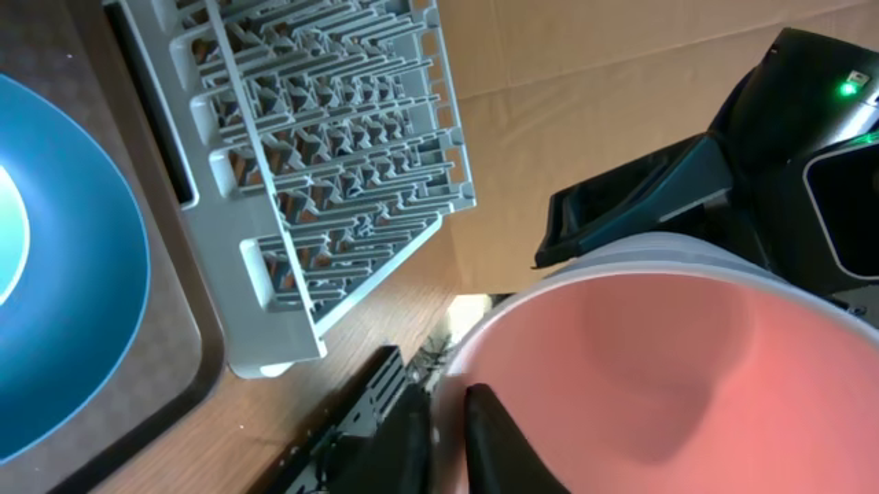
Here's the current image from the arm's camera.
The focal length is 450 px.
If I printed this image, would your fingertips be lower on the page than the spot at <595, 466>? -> no
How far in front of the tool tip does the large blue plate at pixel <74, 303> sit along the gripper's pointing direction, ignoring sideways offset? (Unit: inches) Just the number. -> 6.4
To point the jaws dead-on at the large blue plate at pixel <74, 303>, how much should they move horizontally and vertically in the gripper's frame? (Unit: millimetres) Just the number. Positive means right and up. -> (-231, -82)
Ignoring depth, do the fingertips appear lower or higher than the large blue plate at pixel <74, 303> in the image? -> lower
